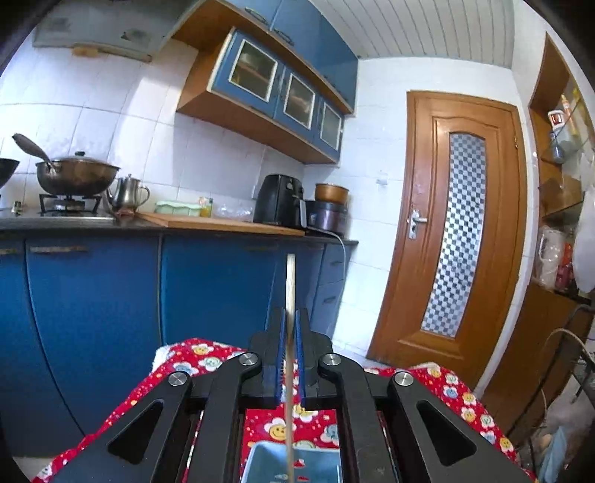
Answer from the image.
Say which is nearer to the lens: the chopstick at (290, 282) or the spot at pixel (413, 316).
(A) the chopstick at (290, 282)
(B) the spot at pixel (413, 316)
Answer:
A
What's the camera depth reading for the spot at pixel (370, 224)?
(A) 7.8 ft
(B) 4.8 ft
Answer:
B
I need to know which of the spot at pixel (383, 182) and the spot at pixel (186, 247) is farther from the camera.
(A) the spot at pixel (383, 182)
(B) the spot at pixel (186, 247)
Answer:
A
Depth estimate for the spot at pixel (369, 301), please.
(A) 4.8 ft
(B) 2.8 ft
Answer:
A
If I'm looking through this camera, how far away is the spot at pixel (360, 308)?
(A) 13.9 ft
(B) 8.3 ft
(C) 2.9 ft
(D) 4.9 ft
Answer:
D
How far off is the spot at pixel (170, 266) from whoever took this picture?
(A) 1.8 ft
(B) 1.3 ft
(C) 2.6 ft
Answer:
A
